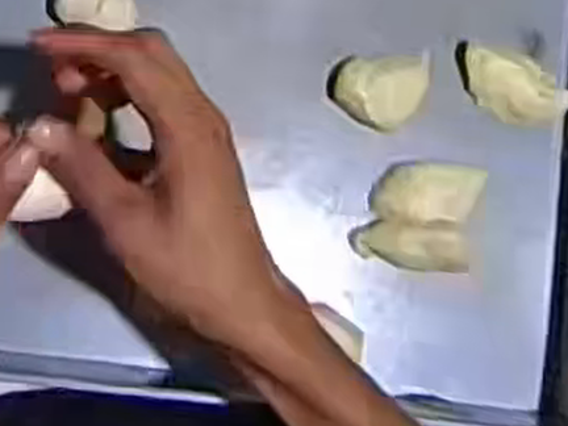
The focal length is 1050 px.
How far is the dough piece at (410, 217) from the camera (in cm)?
58.0
